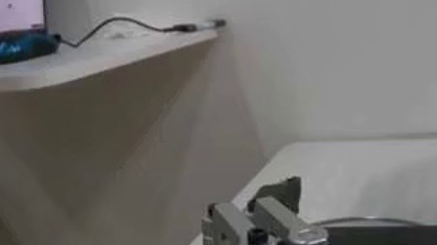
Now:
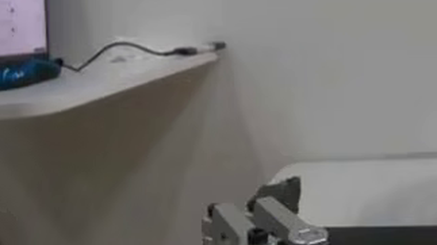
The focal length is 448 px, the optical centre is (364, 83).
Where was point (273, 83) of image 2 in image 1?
[274, 61]
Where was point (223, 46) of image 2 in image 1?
[224, 24]
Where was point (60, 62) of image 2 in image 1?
[57, 38]
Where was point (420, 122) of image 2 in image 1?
[422, 102]
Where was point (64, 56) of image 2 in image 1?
[61, 32]
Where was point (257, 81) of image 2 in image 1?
[258, 60]
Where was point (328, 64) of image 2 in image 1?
[329, 42]
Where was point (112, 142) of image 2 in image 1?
[112, 121]
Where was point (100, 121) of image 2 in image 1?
[100, 99]
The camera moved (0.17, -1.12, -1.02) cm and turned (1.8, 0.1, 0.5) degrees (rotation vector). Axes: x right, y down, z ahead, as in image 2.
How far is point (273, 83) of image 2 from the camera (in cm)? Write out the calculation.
Match in image 1: (274, 61)
Lens distortion: small
Without the rotation = (274, 61) rotated by (-1.8, -0.1, -0.5) degrees = (273, 76)
Disparity in y = 76 - 83 = -7 px, too small to triangulate
Depth ~ 77.0 cm
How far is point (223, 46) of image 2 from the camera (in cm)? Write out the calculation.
Match in image 1: (224, 24)
Lens distortion: small
Without the rotation = (224, 24) rotated by (-1.8, -0.1, -0.5) degrees = (223, 39)
Disparity in y = 39 - 46 = -7 px, too small to triangulate
Depth ~ 76.6 cm
